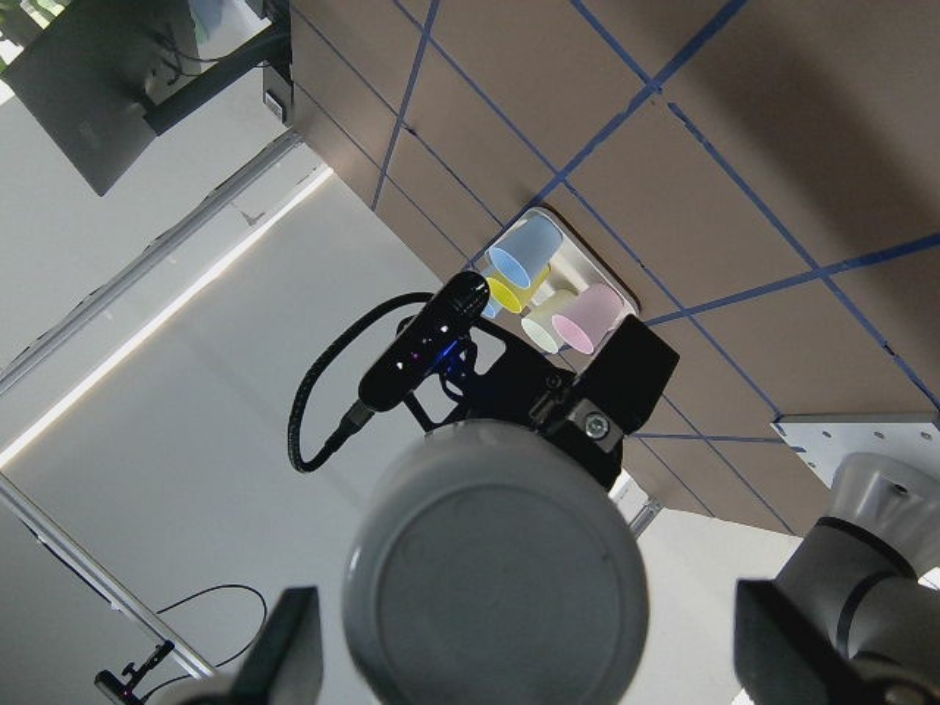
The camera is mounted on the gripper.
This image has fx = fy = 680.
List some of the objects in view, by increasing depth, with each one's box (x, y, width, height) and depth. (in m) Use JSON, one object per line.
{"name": "blue plastic cup", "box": [488, 213, 75, 76], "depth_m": 0.943}
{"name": "pink plastic cup", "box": [552, 283, 72, 71], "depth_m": 0.958}
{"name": "yellow plastic cup", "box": [486, 266, 65, 48], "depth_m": 1.064}
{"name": "black monitor", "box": [0, 0, 289, 195], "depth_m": 1.078}

